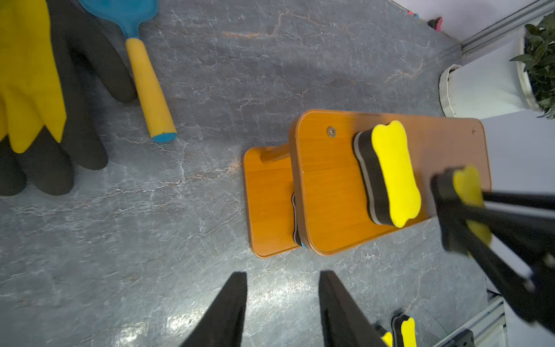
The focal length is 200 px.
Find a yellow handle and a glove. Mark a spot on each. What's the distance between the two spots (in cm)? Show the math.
Yellow handle: at (160, 125), depth ≈ 20.0 cm
Glove: at (49, 35), depth ≈ 16.2 cm
Difference across the image ≈ 9.4 cm
Depth difference = 20.0 - 16.2 = 3.8 cm
Distance = sqrt(difference across the image^2 + depth difference^2) = sqrt(9.4^2 + 3.8^2) = 10.1 cm
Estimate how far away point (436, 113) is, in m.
0.484
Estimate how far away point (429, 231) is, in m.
0.429
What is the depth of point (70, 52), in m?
0.174
